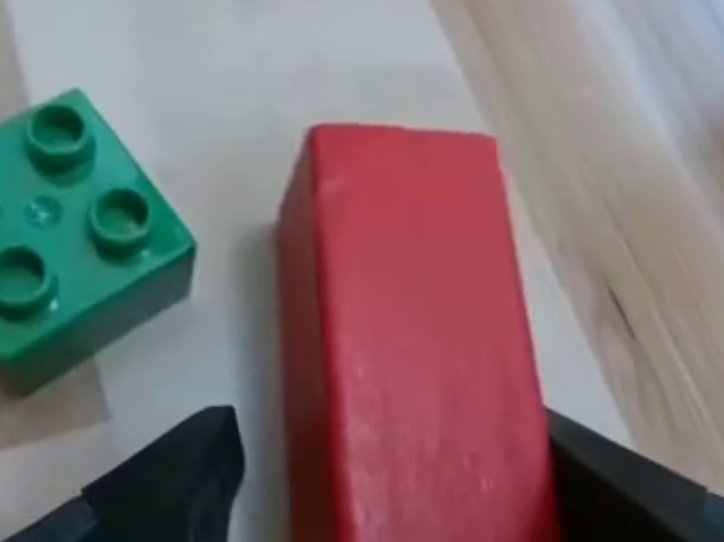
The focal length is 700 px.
If a person has spotted the red block located at 415,422, is looking leftward in the picture the right advice for finding the green block located at 48,231?
Answer:
yes
In a frame centered on the red block located at 415,422 with image x pointing right, is the x coordinate of the green block located at 48,231 positive or negative?
Answer:
negative
